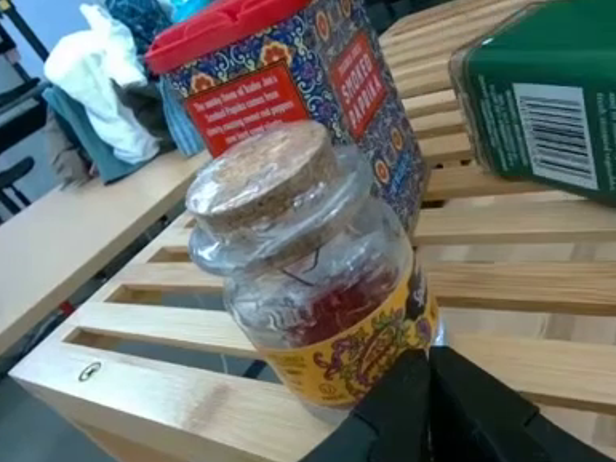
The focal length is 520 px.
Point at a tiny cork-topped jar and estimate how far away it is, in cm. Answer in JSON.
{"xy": [300, 238], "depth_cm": 9.3}
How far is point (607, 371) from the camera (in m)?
0.107
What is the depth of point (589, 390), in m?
0.105
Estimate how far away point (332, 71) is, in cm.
14.3
